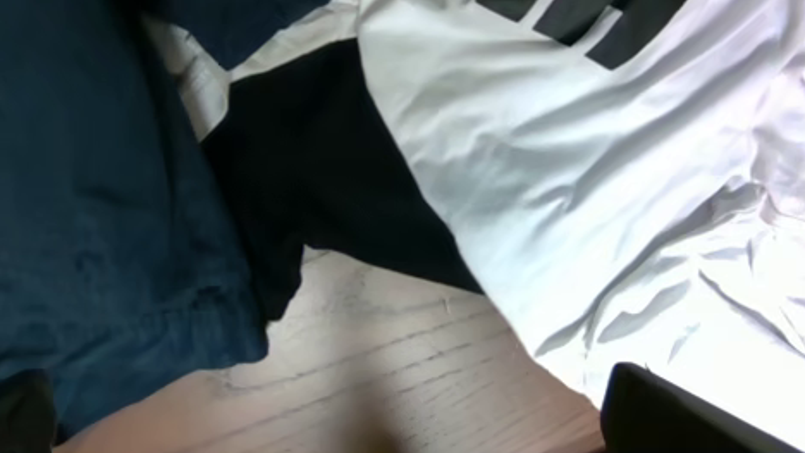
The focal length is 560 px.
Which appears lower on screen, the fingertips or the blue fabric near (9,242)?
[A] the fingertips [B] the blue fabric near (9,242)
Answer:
A
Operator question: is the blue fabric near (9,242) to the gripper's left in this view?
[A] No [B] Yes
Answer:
B
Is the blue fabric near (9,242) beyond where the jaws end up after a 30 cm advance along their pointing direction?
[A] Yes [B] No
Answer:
B
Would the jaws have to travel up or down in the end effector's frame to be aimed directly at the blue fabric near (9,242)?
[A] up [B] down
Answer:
B
